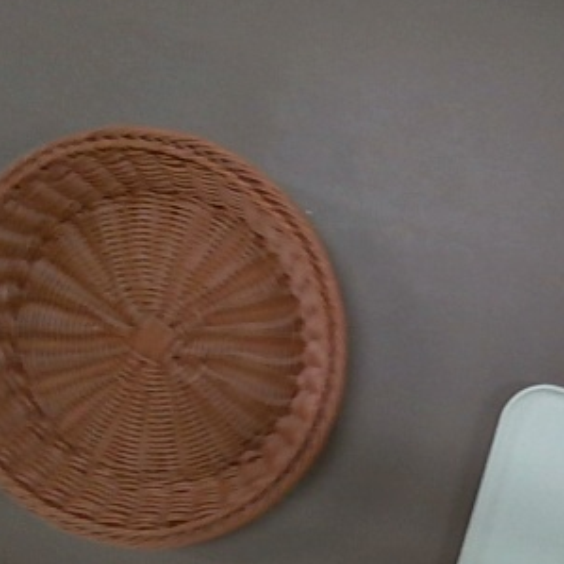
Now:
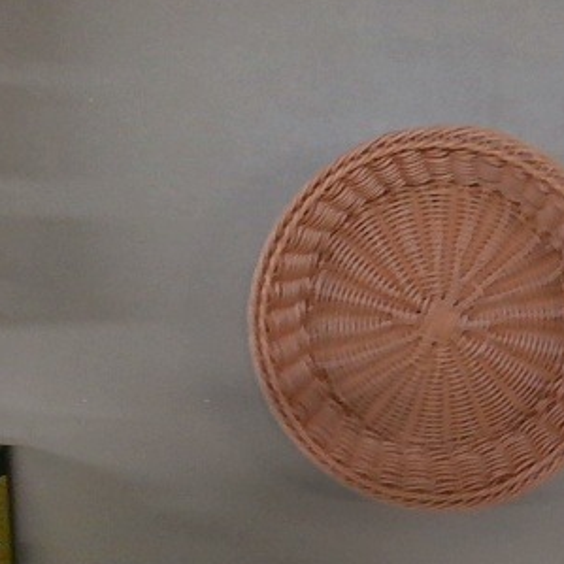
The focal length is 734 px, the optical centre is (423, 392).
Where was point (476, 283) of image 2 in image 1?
[200, 309]
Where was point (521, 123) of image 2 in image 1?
[288, 157]
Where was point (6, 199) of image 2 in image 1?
out of view
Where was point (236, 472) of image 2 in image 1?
out of view
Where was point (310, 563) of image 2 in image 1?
out of view
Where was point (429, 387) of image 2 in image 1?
[131, 408]
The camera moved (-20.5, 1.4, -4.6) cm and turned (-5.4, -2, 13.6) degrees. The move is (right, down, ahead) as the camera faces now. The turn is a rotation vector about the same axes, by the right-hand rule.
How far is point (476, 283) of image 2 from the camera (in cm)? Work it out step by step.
Same point in image 1: (200, 309)
Lens distortion: small
Without the rotation = (200, 309) rotated by (5.4, 2, -13.6) degrees = (204, 292)
Disparity in x = 204 - 476 = -272 px
Pixels from centre = 204 - 423 = -219 px
Depth = (focal length × move right - pixels from centre × move ahead) / disparity = (734 × (-20.5) - (-219) × (-4.6)) / (-272) = (-15047 - 1007.4) / (-272) = -16054.4 / (-272) = 59.0 cm
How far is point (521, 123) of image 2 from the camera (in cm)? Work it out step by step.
Same point in image 1: (288, 157)
Lens distortion: small
Without the rotation = (288, 157) rotated by (5.4, 2, -13.6) degrees = (249, 118)
Disparity in x = 249 - 521 = -272 px
Pixels from centre = 249 - 423 = -174 px
Depth = (focal length × move right - pixels from centre × move ahead) / disparity = (734 × (-20.5) - (-174) × (-4.6)) / (-272) = (-15047 - 800.4) / (-272) = -15847.4 / (-272) = 58.3 cm
